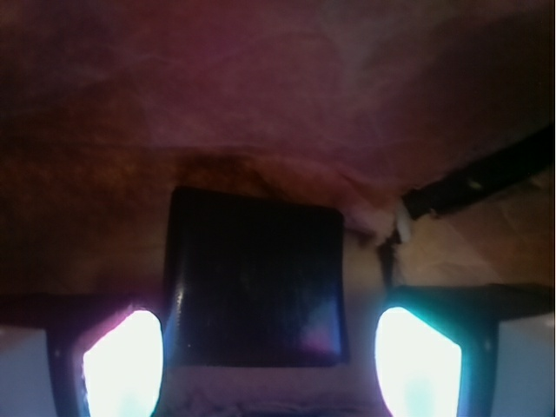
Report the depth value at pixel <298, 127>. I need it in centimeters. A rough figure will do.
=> 8 cm.
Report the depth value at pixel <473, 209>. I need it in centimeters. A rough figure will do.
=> 7 cm.
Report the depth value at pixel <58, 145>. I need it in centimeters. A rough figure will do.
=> 8 cm.
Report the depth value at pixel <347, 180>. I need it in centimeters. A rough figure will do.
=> 8 cm.
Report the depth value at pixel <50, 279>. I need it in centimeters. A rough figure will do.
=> 8 cm.
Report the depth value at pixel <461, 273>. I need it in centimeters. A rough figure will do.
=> 8 cm.
